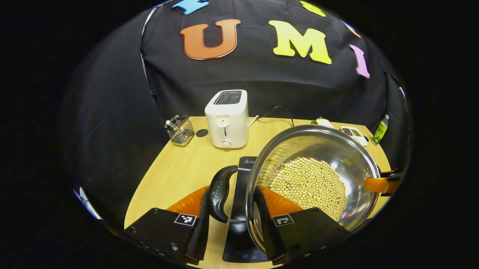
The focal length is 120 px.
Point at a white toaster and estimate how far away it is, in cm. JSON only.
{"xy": [226, 107], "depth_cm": 30.8}
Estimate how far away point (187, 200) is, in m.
0.093
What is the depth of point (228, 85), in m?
0.522
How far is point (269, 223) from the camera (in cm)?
6.1
